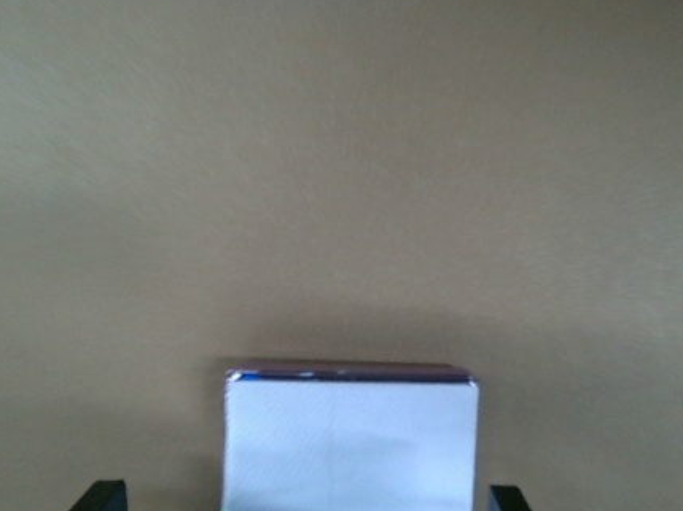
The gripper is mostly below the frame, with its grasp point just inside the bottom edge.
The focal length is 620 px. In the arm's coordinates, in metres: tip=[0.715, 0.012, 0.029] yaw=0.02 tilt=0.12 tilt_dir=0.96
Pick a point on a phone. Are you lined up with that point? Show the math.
Phone: pixel (351, 505)
Going straight down, the gripper lands at: (312, 479)
Offset right in the picture: about 0.011 m
Offset up in the picture: about -0.009 m
Picture right, in the arm's axes = (cos(yaw), sin(yaw)) = (cos(0.02), sin(0.02)) = (1.000, 0.020)
Picture up, in the arm's axes = (-sin(yaw), cos(yaw)) = (-0.020, 1.000)
Move = offset right * picture right + offset up * picture up = 0.011 * (1.000, 0.020) + (-0.009) * (-0.020, 1.000) = (0.011, -0.009) m
Target = tip + move = (0.715, 0.012) + (0.011, -0.009) = (0.726, 0.003) m
Distance to move = sqrt(0.011^2 + (-0.009)^2) = 0.014 m
Lined up (within 0.02 m)? 0.014 < 0.02, so yes
